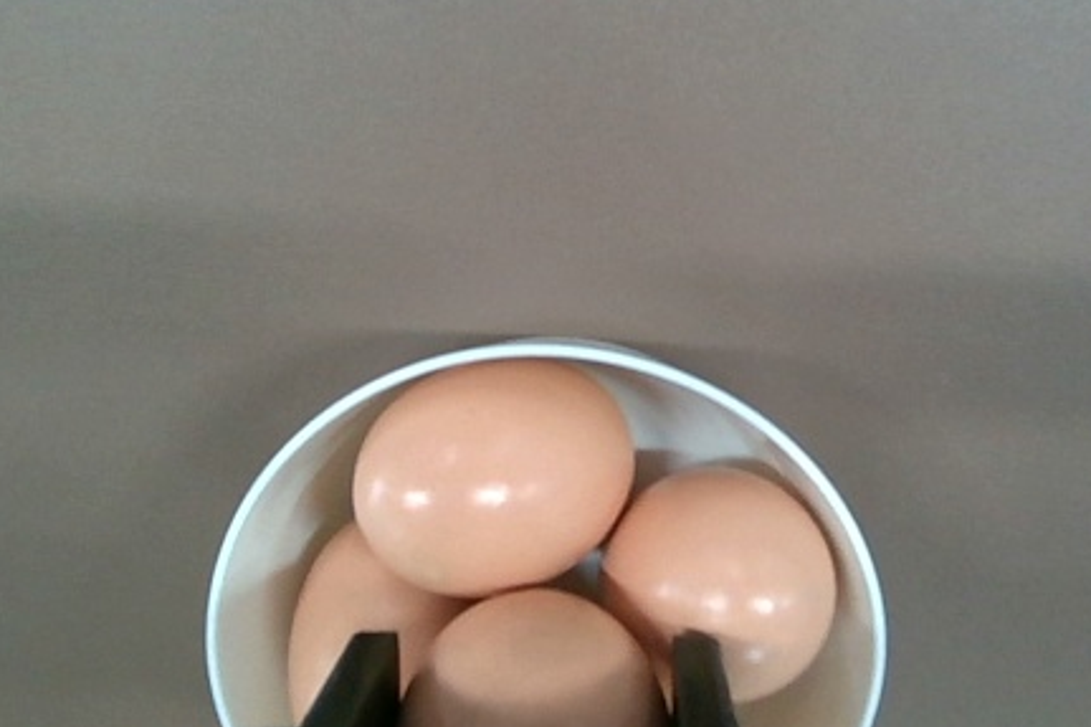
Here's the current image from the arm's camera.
Estimate the top egg at pixel (x=492, y=469)'s real width, not how big it looks in the image. [metres] Round it. Tell me briefly. Looks like 0.05 m.
What depth does the camera see the top egg at pixel (x=492, y=469) at? [metres] Round it. Tell me briefly. Somewhere near 0.16 m.
